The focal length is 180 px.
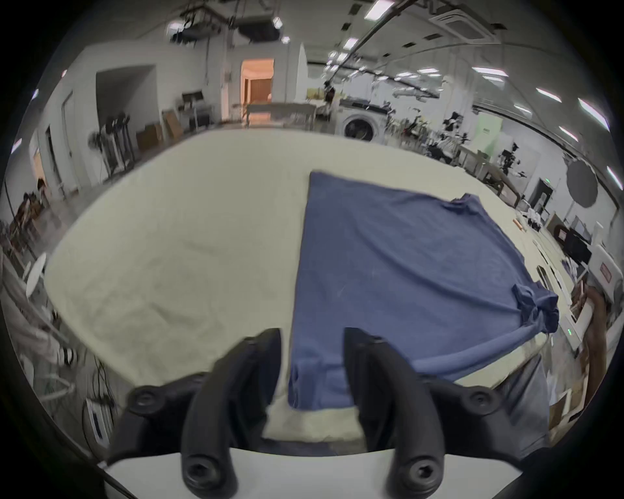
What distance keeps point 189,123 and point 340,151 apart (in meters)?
6.008

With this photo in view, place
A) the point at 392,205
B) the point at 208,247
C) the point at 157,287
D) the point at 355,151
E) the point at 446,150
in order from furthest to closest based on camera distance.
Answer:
the point at 446,150, the point at 355,151, the point at 392,205, the point at 208,247, the point at 157,287

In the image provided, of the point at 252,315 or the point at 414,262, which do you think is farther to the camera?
the point at 414,262

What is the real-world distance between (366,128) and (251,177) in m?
2.083

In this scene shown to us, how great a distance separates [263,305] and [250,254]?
7.9cm

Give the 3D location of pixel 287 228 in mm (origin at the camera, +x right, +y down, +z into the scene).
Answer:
(-39, -35, 290)

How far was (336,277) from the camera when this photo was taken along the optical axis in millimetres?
233

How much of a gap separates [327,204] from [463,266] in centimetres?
29.4

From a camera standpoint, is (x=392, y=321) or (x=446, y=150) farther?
(x=446, y=150)

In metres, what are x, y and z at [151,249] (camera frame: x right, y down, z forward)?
(-0.257, 0.000, 0.220)

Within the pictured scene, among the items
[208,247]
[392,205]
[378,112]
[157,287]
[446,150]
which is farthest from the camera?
[446,150]

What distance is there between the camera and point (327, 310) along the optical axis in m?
0.200

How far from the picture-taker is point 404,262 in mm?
260

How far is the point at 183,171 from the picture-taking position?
1.404 feet

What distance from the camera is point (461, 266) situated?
0.274m

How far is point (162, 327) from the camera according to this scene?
0.151 meters

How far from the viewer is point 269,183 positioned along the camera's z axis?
39.4 centimetres

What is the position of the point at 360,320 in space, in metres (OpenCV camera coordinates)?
(0.055, 0.080, 0.194)

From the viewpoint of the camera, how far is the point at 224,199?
331 millimetres

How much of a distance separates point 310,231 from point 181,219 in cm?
23.7

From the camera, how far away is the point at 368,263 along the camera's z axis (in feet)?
0.835

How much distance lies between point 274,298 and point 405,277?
7.12 inches

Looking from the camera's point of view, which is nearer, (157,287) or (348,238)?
(157,287)
